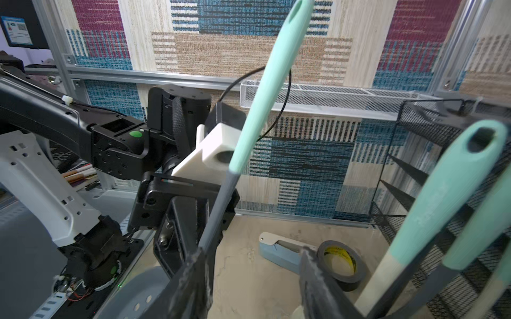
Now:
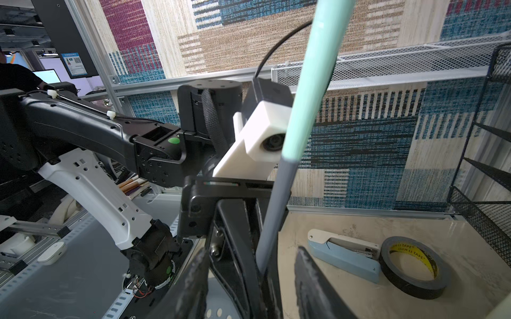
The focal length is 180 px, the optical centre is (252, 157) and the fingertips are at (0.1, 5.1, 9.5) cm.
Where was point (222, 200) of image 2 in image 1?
[176, 196]
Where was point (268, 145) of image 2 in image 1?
[221, 157]
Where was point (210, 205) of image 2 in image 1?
[165, 200]
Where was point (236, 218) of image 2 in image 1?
[186, 213]
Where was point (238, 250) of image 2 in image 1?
[184, 240]
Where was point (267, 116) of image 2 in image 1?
[221, 136]
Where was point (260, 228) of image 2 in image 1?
[206, 224]
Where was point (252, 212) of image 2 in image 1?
[202, 210]
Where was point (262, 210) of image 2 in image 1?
[210, 209]
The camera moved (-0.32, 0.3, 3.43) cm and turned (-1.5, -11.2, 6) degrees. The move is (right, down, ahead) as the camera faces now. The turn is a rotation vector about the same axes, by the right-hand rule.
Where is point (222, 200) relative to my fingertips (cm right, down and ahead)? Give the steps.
In image 1: (176, 196)
Lens distortion: small
Corrected for the turn = (176, 196) rotated by (1.5, 11.2, -6) degrees = (219, 194)
Parallax in y = 194 − 200 = -6 px, too small to triangulate
Estimated depth ≈ 13.9 cm
Right of the camera ≈ -2.3 cm
Down from the camera ≈ 3.0 cm
From the fingertips = (right, down, depth) − fingertips = (-2.3, 3.0, 13.9) − (0.1, 5.1, 9.5) = (-2.4, -2.1, 4.4) cm
Would the fingertips close on that exact spot? no
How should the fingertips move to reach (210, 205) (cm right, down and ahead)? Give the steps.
In image 1: (165, 200)
Lens distortion: small
Corrected for the turn = (165, 200) rotated by (1.5, 11.2, -6) degrees = (210, 199)
Parallax in y = 199 − 205 = -6 px, too small to triangulate
Estimated depth ≈ 13.9 cm
Right of the camera ≈ -3.2 cm
Down from the camera ≈ 3.4 cm
From the fingertips = (right, down, depth) − fingertips = (-3.2, 3.4, 13.9) − (0.1, 5.1, 9.5) = (-3.3, -1.7, 4.4) cm
Would the fingertips close on that exact spot? no
